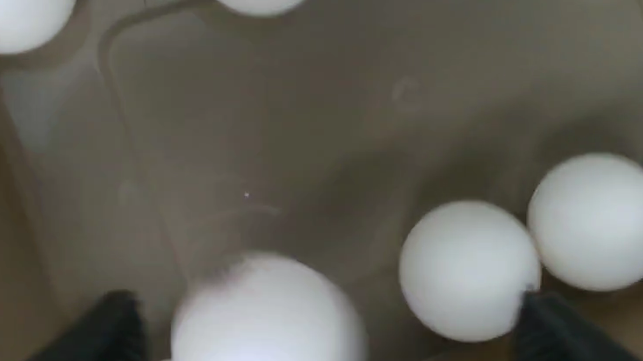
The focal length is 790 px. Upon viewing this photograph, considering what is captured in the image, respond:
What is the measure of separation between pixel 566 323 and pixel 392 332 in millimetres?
149

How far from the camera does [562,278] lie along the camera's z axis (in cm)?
24.5

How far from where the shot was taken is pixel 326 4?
0.819 feet

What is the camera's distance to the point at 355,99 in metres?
0.250

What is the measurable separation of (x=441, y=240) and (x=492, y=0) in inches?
3.47

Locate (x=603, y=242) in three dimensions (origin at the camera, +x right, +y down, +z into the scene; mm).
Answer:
(82, 18, 230)

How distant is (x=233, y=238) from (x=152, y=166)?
3.3 cm

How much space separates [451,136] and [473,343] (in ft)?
0.219

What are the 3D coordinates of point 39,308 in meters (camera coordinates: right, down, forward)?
(-0.077, 0.035, 0.218)

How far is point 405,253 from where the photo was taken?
232 mm

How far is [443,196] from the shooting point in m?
0.254

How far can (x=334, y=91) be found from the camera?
24.9cm

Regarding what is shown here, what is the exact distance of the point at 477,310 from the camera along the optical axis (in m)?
0.222

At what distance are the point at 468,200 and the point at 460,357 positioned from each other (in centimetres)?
5.0

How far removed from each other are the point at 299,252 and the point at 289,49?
0.064 meters

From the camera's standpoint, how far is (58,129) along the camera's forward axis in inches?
9.19

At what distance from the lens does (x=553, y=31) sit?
26.3 cm

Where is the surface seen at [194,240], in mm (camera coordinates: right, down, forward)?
(-39, 18, 239)
